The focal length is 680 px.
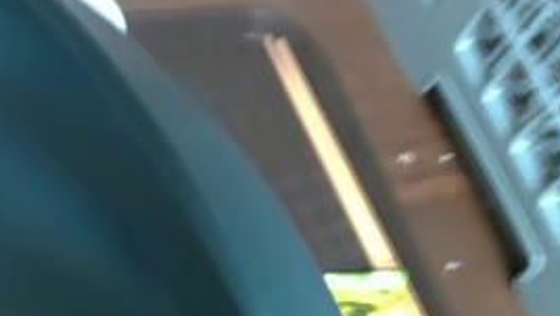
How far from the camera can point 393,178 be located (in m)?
0.442

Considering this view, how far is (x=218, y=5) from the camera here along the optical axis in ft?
1.554

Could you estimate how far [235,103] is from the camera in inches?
17.13

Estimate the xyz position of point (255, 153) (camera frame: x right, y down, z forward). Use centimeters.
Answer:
(-1.3, -0.2, 42.1)

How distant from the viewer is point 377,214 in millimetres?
419

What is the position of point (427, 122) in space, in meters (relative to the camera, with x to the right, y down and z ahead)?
(0.104, -0.025, 0.474)

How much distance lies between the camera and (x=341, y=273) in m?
0.394

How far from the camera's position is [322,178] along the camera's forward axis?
0.424 m

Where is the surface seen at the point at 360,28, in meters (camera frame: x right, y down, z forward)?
(0.060, -0.093, 0.501)

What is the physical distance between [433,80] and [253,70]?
12.1 centimetres

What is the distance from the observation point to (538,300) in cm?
40.3

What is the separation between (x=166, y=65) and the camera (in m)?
0.436

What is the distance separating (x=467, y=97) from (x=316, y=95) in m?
0.098

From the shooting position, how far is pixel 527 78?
0.392m
